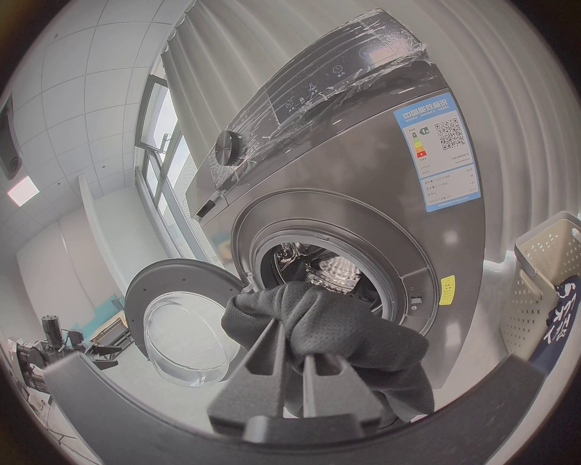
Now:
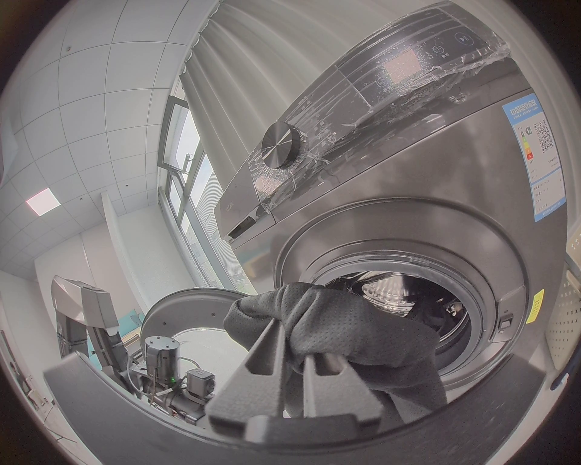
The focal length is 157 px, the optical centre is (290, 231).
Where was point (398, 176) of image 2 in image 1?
[300, 173]
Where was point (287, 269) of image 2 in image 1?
[241, 241]
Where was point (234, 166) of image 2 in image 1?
[210, 148]
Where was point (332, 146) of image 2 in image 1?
[257, 152]
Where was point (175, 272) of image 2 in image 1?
[153, 253]
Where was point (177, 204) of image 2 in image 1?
[154, 184]
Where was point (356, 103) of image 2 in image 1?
[272, 121]
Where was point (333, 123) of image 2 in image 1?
[258, 135]
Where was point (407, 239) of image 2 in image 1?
[313, 219]
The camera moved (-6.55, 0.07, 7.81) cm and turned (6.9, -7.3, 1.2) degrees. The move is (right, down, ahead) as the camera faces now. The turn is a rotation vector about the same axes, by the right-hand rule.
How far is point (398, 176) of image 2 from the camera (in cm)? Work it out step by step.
Same point in image 1: (300, 173)
Lens distortion: too large to triangulate
Depth by eye ≈ 12.7 cm
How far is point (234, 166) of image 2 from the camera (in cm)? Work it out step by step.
Same point in image 1: (210, 148)
Lens distortion: too large to triangulate
Depth by eye ≈ 103.4 cm
